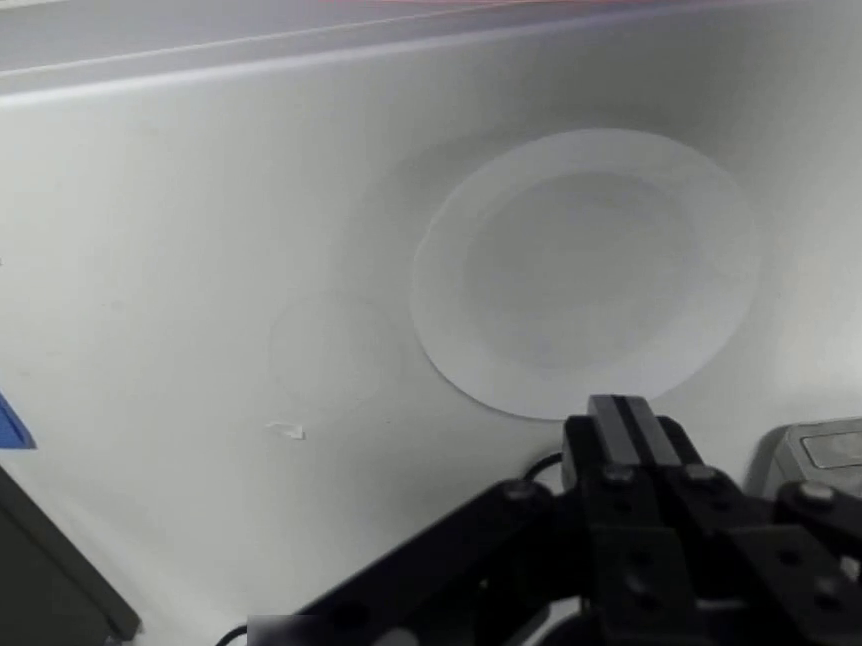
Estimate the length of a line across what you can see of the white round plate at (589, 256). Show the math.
Real size ≈ 19.1 cm
Edge pixels: (411, 311), (754, 230)
Size in pixels = √((754 − 411)² + (311 − 230)²) = 352 px
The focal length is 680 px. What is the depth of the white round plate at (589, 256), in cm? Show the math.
Depth = focal length × real size / size in pixels = 680 × 19.1 / 352 = 36.9 cm
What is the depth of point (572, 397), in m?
0.434
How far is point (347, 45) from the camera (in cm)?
30.6
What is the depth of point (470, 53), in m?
0.303
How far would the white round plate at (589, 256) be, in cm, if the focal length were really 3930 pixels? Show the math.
Depth = focal length × real size / size in pixels = 3930 × 19.1 / 352 = 213.2 cm
